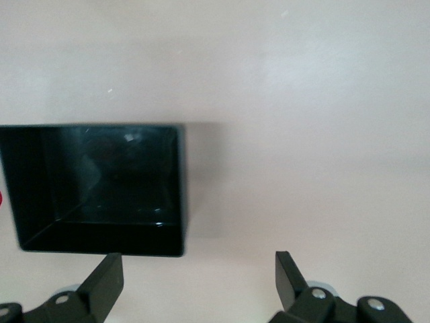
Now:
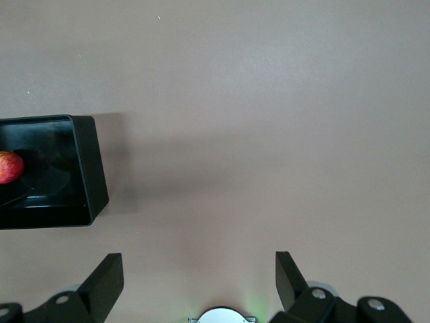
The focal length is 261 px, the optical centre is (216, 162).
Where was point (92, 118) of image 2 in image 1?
[185, 126]
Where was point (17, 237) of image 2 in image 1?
[74, 253]
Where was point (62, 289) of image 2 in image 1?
[118, 312]
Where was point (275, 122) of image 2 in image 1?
[401, 149]
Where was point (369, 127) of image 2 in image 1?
out of view
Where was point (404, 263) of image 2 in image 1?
out of view
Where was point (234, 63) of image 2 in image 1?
[365, 77]
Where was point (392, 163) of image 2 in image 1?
out of view
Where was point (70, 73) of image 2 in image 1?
[164, 72]
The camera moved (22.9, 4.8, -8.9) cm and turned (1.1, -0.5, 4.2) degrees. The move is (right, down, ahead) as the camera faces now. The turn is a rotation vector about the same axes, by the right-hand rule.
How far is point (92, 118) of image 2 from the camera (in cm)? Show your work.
Match in image 1: (185, 126)
Lens distortion: small
Without the rotation = (185, 126) rotated by (-1.1, 0.5, -4.2) degrees = (185, 133)
Parallax in x = 185 − 92 = 93 px
Pixels from centre = 185 − 216 = -31 px
Depth = (focal length × move right − pixels from centre × move ahead) ÷ parallax = (261 × 22.9 − (-31) × (-8.9)) ÷ 93 = (5976.9 − 275.9) ÷ 93 = 5701 ÷ 93 = 61.3 cm
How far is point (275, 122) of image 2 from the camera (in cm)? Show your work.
Match in image 1: (401, 149)
Lens distortion: small
Without the rotation = (401, 149) rotated by (-1.1, 0.5, -4.2) degrees = (403, 140)
Parallax in x = 403 − 275 = 128 px
Pixels from centre = 403 − 216 = 187 px
Depth = (focal length × move right − pixels from centre × move ahead) ÷ parallax = (261 × 22.9 − 187 × (-8.9)) ÷ 128 = (5976.9 − (-1664.3)) ÷ 128 = 7641.2 ÷ 128 = 59.7 cm
